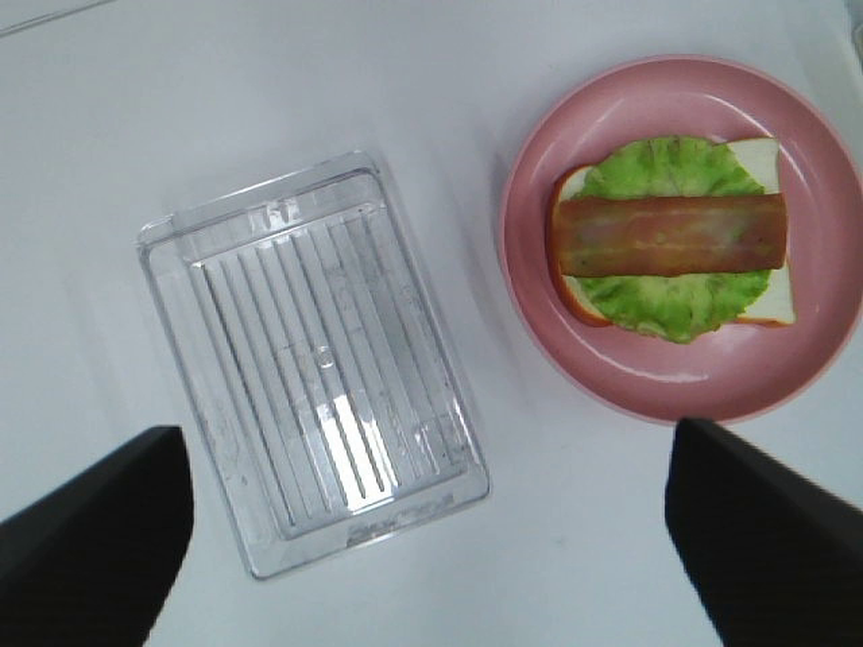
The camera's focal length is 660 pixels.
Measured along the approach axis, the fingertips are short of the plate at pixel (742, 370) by 0.243 m.
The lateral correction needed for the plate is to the right.
